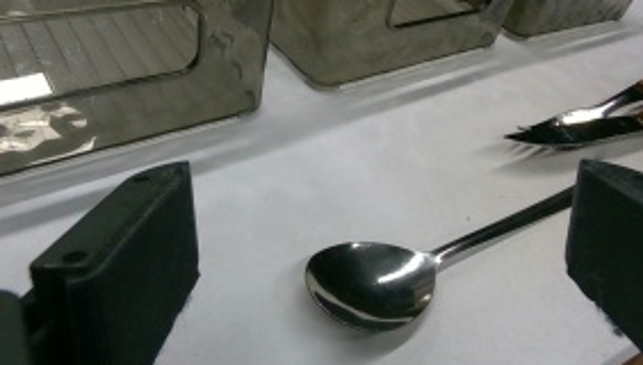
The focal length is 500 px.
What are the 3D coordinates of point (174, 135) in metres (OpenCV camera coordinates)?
(-0.062, -0.020, 0.210)

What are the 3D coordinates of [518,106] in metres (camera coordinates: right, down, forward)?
(0.113, -0.044, 0.276)

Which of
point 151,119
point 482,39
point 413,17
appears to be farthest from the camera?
point 413,17

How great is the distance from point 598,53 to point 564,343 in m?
0.259

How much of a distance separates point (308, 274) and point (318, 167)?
2.54 inches

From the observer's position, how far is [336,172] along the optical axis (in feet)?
0.696

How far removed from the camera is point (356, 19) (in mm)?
227

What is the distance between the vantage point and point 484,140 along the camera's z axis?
0.810 ft

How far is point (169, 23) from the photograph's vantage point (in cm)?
26.3

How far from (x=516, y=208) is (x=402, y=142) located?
6.0 centimetres

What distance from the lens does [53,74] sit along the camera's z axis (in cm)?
22.2

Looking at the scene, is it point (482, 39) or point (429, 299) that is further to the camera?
point (482, 39)

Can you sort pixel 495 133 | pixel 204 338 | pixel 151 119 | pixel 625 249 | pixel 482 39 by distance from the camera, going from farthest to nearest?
pixel 482 39 > pixel 495 133 > pixel 151 119 > pixel 204 338 > pixel 625 249

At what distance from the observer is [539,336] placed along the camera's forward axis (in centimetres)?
17.0

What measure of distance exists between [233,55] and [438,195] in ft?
0.340

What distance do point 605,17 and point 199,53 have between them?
34.5 cm

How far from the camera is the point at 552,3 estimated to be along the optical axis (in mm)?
322

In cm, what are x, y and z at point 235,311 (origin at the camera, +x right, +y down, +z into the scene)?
(-2.7, 4.0, 15.9)

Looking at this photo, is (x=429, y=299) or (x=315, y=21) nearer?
(x=429, y=299)

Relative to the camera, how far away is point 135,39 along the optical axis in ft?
0.818

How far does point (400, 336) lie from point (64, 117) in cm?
13.6

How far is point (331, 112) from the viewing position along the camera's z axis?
0.241 m

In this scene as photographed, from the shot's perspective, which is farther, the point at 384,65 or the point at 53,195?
the point at 384,65
